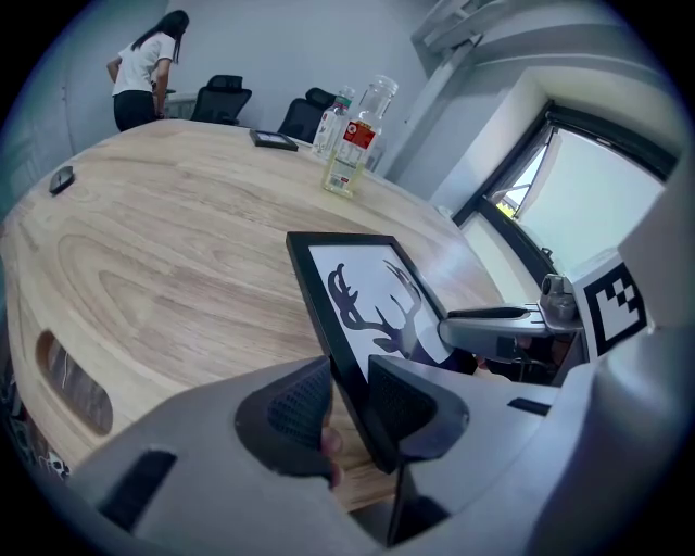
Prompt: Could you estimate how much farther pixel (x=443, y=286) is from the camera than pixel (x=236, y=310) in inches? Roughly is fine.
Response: ~5 inches

